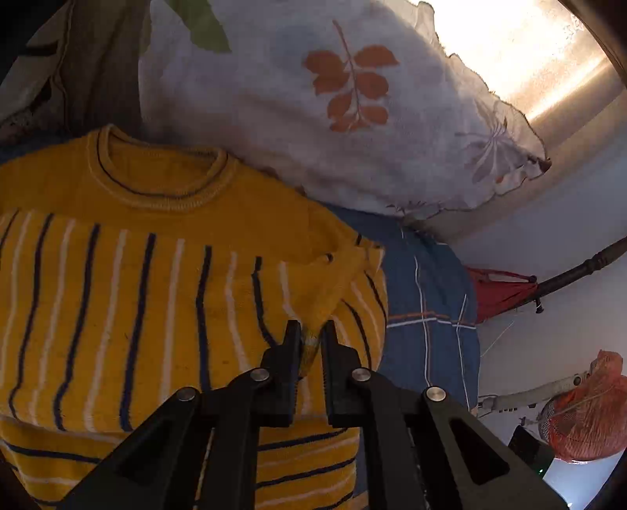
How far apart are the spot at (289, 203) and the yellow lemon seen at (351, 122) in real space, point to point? not visible
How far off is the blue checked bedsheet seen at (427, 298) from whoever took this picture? approx. 35 cm
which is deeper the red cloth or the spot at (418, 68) the red cloth
